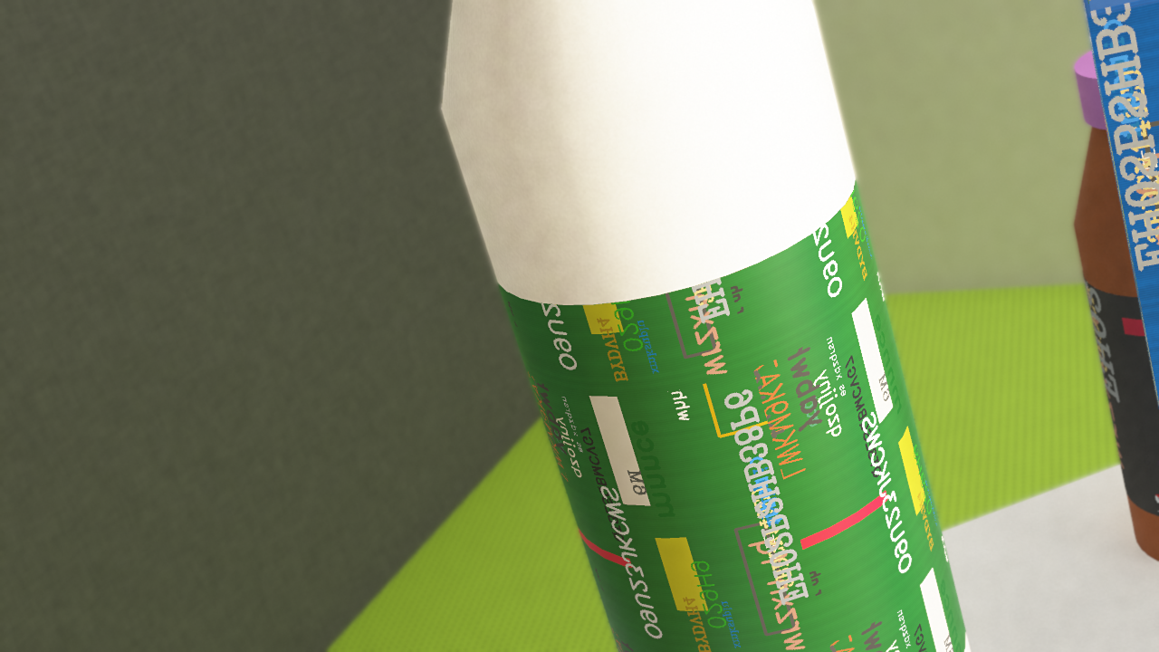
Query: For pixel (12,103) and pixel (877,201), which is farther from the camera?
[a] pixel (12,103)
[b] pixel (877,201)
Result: [b] pixel (877,201)
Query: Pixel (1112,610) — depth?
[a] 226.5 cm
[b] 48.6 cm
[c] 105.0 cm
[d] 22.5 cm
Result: [b] 48.6 cm
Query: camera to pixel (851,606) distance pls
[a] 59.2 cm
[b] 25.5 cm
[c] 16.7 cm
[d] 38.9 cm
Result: [d] 38.9 cm
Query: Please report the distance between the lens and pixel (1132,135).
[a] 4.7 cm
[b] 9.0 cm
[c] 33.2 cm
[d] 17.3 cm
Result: [c] 33.2 cm
